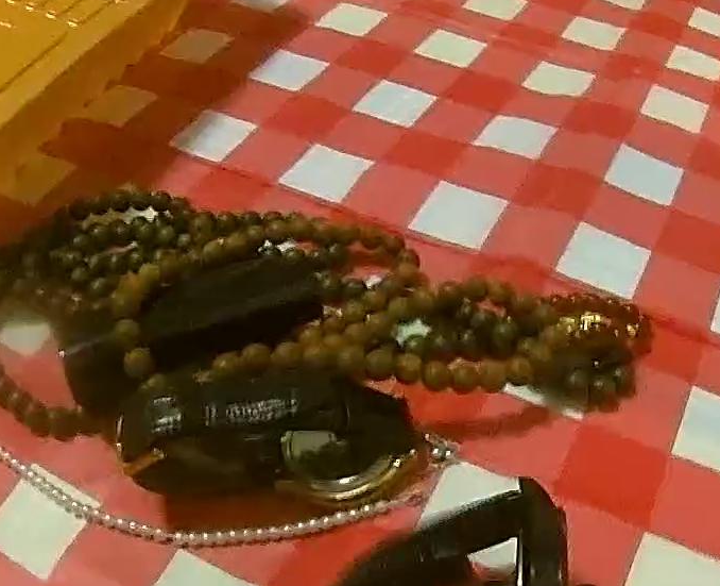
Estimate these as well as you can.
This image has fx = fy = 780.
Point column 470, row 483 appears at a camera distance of 20.4 centimetres.
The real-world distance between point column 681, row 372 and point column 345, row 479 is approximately 10.8 centimetres.
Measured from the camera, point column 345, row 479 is 19.8 centimetres away.
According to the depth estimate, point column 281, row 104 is 33.4 centimetres from the camera.
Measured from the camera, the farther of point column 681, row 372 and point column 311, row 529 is point column 681, row 372.
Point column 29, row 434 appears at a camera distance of 22.3 centimetres.
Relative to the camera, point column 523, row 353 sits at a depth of 22.6 centimetres.
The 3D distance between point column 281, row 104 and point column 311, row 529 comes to 19.6 centimetres.
